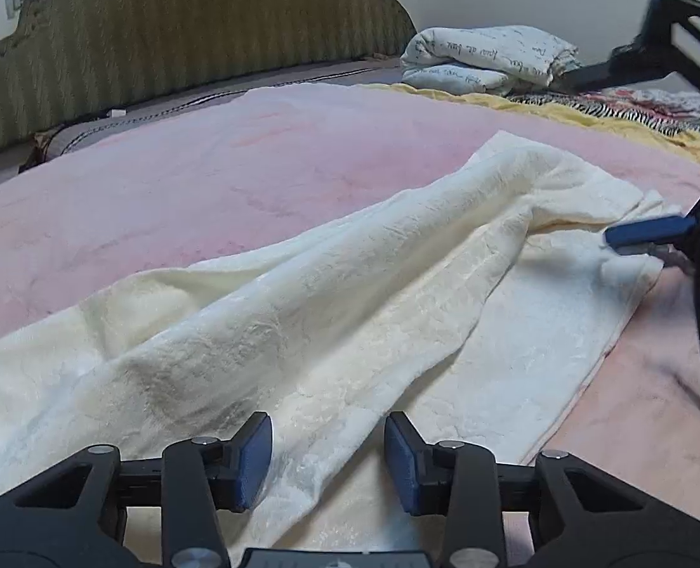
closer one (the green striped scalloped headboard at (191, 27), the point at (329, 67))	The green striped scalloped headboard at (191, 27)
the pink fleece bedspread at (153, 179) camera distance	416 mm
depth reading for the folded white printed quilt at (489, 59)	900 mm
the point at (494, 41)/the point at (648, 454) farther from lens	The point at (494, 41)
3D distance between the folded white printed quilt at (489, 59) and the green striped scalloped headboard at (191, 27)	1001 mm
